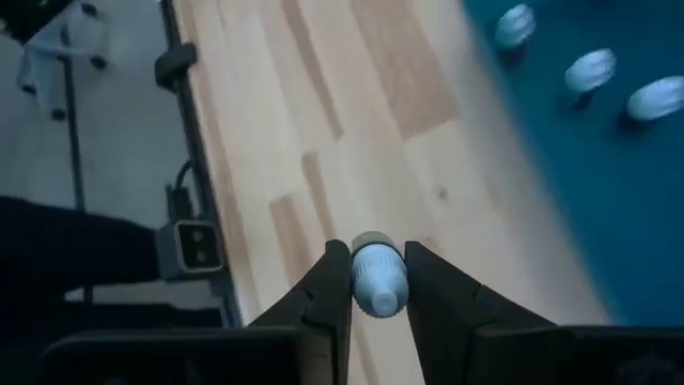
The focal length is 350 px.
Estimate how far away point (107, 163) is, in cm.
164.7
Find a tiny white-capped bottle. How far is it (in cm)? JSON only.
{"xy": [378, 267], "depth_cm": 9.1}
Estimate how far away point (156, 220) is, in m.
1.452
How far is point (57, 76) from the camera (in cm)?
192.8
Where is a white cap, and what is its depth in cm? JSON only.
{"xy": [590, 73], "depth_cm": 19.0}
